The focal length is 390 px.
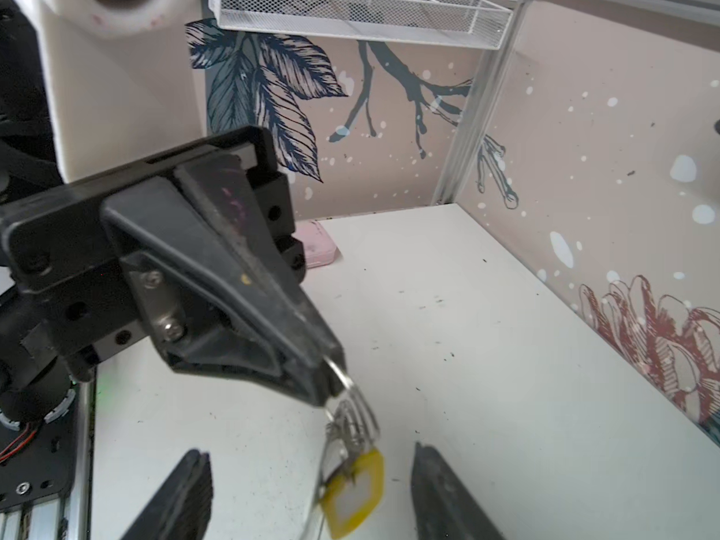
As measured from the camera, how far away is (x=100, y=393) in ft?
1.35

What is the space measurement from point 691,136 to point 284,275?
67.0 centimetres

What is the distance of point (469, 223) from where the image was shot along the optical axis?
0.84m

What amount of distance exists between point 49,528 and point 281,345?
39.2cm

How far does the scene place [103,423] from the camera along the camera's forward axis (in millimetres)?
392

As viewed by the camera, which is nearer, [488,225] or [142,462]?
[142,462]

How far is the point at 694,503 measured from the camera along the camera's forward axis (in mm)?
497

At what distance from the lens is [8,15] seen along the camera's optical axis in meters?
0.13

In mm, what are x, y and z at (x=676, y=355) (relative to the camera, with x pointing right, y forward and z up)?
(442, 624, -110)

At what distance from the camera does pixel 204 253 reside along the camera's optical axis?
103 millimetres

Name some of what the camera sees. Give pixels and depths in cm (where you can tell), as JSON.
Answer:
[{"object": "table", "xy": [508, 382], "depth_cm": 56.1}, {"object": "small ring", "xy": [346, 382]}]

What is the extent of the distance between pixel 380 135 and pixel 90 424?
64.3 centimetres

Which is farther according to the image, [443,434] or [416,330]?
[416,330]

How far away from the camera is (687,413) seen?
622 millimetres

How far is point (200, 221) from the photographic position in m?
0.11

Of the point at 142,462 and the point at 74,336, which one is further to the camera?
the point at 142,462

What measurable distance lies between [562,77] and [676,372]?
1.497 feet

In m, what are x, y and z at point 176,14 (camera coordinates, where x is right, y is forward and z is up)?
(-0.053, 0.102, 0.069)
